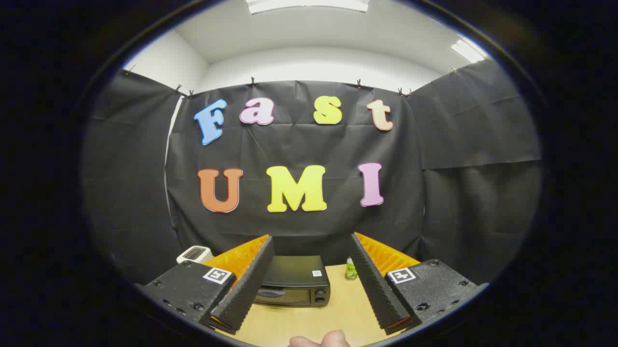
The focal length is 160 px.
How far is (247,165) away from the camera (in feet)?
2.890

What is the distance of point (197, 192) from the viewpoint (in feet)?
2.630

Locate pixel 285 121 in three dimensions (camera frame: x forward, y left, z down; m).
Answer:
(0.923, 0.180, -0.400)

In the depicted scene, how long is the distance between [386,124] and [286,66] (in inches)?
38.32

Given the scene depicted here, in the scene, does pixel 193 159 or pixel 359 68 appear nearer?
pixel 193 159

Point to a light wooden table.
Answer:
(299,320)

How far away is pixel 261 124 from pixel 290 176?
42.7cm

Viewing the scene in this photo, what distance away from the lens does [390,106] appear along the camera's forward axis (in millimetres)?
999

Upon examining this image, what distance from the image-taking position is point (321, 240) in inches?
33.83

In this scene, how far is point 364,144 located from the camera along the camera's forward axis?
3.128 ft

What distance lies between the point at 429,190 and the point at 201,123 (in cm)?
177.5

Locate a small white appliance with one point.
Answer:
(194, 254)

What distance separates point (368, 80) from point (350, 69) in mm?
198

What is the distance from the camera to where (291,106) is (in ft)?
3.065

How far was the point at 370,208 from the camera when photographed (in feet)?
3.002

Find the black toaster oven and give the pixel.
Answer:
(294, 284)

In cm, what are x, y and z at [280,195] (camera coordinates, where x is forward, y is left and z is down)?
(88.5, 19.3, 13.3)

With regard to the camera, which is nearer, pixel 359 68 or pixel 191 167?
pixel 191 167

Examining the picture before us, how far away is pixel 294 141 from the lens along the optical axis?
918mm
